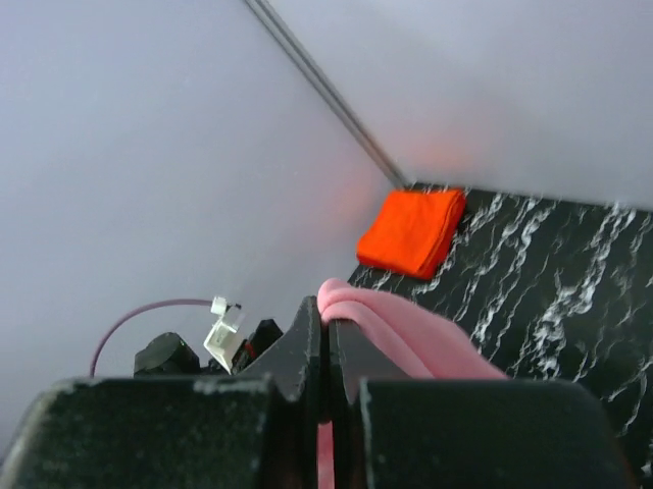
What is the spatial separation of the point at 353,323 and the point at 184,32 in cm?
83.5

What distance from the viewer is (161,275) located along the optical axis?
0.84 m

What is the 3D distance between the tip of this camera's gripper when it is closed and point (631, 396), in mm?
597

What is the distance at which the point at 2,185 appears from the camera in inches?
26.18

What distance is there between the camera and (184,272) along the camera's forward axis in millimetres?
867

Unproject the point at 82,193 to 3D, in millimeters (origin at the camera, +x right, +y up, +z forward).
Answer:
(-458, 103, 729)

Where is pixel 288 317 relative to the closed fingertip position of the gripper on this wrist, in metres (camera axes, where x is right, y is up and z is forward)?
(-0.109, -0.159, 0.893)

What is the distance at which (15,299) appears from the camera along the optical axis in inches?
27.99

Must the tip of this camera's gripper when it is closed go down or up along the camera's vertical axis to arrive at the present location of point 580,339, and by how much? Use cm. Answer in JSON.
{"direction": "down", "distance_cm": 12.3}

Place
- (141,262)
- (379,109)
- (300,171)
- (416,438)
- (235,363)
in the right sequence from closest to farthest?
(416,438) → (235,363) → (141,262) → (379,109) → (300,171)

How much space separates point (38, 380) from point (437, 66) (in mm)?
939

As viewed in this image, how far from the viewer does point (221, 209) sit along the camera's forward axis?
0.88 metres

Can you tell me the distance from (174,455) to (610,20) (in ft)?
1.97

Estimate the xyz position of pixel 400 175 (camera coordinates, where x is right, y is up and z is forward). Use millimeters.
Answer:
(194, 204, 1114)

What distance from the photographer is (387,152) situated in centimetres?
105.4

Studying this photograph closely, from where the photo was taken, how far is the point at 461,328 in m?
0.76

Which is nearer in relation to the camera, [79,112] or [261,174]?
[79,112]

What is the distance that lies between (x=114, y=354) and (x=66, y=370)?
8.8 centimetres

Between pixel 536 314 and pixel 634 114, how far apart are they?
33.6cm

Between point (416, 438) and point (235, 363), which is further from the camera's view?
point (235, 363)

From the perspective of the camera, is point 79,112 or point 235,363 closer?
point 235,363

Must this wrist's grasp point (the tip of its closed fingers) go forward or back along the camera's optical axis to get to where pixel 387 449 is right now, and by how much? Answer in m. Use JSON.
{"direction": "back", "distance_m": 0.117}

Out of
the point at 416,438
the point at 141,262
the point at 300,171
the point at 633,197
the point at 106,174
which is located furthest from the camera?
the point at 300,171

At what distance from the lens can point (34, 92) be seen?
0.66 m

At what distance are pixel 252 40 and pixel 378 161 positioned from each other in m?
0.43

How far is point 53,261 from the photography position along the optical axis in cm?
73.0

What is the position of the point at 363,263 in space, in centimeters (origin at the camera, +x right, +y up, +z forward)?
(8.6, -3.7, 104.1)
